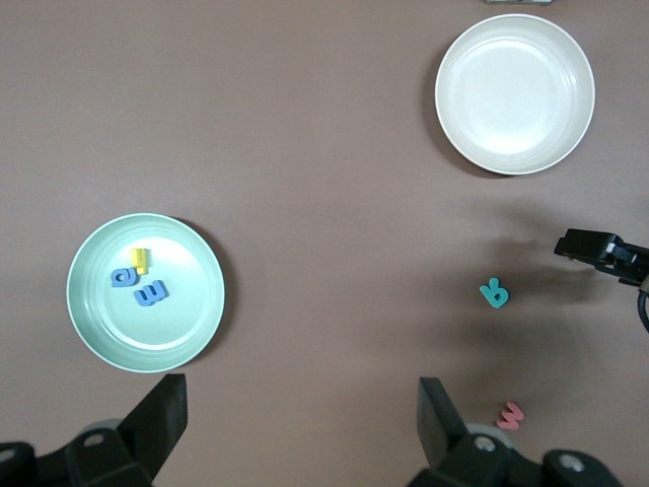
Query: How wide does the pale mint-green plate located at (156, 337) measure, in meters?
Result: 0.20
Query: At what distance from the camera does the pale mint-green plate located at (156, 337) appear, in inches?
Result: 20
